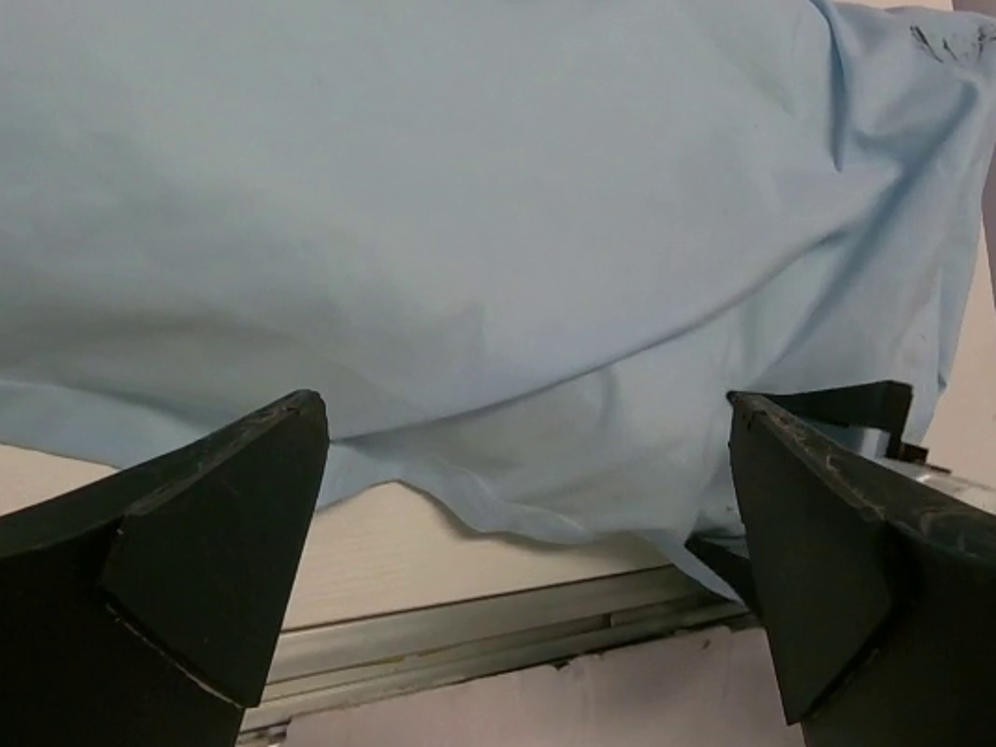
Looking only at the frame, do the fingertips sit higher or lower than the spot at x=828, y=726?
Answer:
higher
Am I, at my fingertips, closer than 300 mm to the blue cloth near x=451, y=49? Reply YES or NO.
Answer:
YES
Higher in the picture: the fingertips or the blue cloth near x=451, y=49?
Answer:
the blue cloth near x=451, y=49
